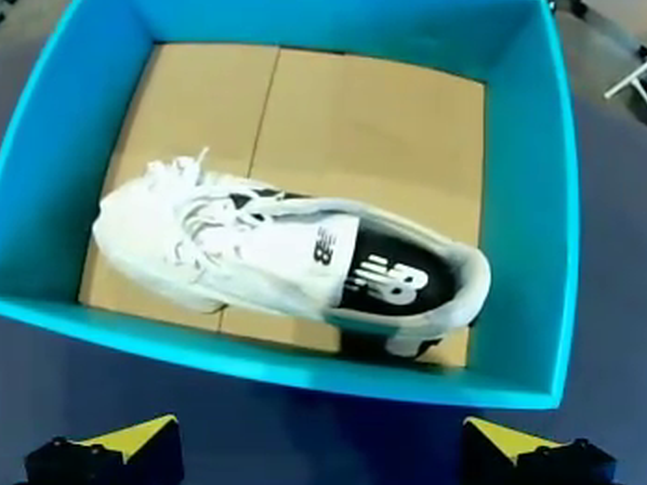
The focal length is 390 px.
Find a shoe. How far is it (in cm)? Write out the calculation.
Position in the image: (207, 238)
Edges: (273, 313), (309, 198)
Span in the image = √((309 − 273)² + (313 − 198)²) = 121 px
Real span ≈ 7.2 cm
Distance = focal length × real span / span in the image = 390 × 7.2 / 121 = 23.2 cm
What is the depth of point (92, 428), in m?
0.31
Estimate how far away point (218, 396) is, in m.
0.31
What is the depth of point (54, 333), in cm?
31.7
